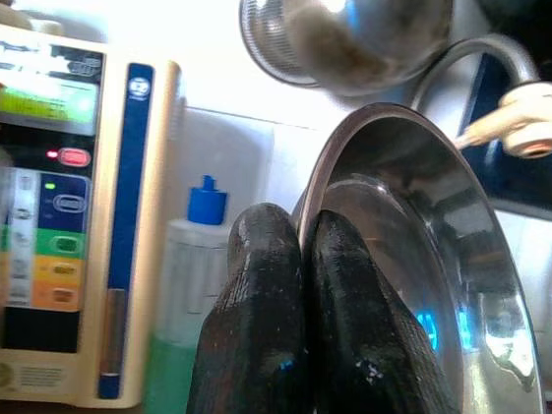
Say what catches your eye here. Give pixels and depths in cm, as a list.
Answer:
- green soap bottle (182, 313): 29.6 cm

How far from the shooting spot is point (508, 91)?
34.0cm

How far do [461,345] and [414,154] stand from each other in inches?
4.17

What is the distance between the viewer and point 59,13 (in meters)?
0.424

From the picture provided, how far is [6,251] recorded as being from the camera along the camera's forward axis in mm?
272

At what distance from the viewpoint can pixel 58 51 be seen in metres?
0.261

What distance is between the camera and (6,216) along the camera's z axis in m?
0.269

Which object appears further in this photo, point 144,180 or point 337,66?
point 337,66

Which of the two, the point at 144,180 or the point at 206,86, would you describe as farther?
the point at 206,86

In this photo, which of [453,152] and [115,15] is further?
[115,15]

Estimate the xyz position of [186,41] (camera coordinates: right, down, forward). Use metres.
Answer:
(-0.105, -0.194, 0.457)

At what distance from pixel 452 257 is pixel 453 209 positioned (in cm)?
2.7

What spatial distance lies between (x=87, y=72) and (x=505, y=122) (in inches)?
13.05

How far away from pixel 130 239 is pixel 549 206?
0.549m

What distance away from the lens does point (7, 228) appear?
0.270m

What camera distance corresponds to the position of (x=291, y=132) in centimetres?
49.6

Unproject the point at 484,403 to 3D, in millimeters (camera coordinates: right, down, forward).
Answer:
(104, 98, 198)

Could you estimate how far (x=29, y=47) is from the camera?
10.15 inches
